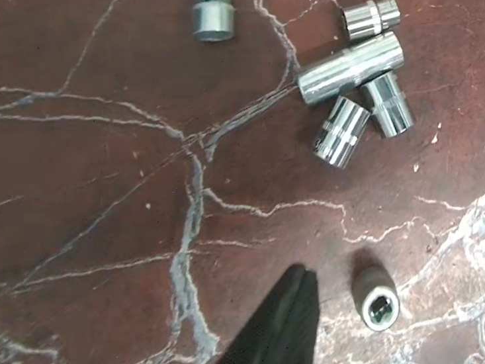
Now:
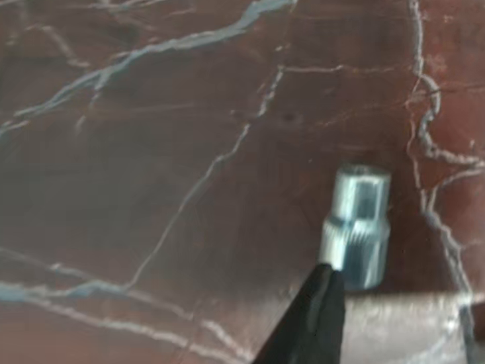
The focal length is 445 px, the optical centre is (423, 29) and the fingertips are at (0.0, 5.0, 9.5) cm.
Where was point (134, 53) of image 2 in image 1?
out of view
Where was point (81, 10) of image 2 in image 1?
out of view
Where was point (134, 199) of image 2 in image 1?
[58, 34]
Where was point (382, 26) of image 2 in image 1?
out of view
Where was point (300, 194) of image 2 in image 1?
[175, 11]
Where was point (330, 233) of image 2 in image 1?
[198, 12]
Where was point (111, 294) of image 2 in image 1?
[49, 98]
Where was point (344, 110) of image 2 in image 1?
out of view
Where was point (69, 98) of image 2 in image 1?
out of view
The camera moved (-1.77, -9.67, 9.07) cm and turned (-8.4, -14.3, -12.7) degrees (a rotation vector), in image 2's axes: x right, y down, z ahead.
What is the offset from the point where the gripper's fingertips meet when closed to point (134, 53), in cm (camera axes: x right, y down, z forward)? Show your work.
Same point in image 1: out of view, so can't triangulate
Estimated depth ≈ 11.8 cm
Right of the camera = (x - centre x) * depth / focal length = (134 - 423) * 11.8 / 445 = -7.7 cm
Down from the camera = (y - centre y) * depth / focal length = (53 - 29) * 11.8 / 445 = 0.6 cm
Offset = (right, down, depth) - fingertips = (-7.7, 0.6, 11.8) - (0.0, 5.0, 9.5) = (-7.7, -4.4, 2.3) cm
Is that point where the fingertips would close? no
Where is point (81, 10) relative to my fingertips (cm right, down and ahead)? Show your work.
Same point in image 1: out of view, so can't triangulate
Estimated depth ≈ 11.7 cm
Right of the camera = (x - centre x) * depth / focal length = (81 - 423) * 11.7 / 445 = -9.0 cm
Down from the camera = (y - centre y) * depth / focal length = (10 - 29) * 11.7 / 445 = -0.5 cm
Offset = (right, down, depth) - fingertips = (-9.0, -0.5, 11.7) - (0.0, 5.0, 9.5) = (-9.0, -5.5, 2.2) cm
Is that point where the fingertips would close? no
